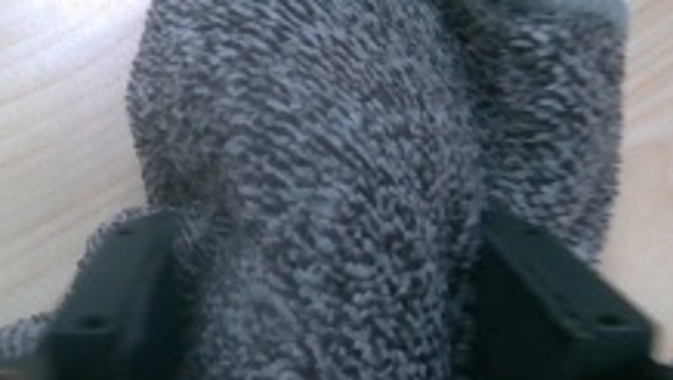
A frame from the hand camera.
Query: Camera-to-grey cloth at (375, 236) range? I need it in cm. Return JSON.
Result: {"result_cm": 7}
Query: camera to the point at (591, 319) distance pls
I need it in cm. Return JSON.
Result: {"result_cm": 7}
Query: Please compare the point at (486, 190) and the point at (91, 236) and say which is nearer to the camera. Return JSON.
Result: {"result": "point at (486, 190)"}
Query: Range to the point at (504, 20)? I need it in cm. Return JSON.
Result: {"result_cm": 9}
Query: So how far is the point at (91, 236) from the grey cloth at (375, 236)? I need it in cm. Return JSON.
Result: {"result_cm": 8}
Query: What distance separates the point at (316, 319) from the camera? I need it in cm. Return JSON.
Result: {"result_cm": 7}
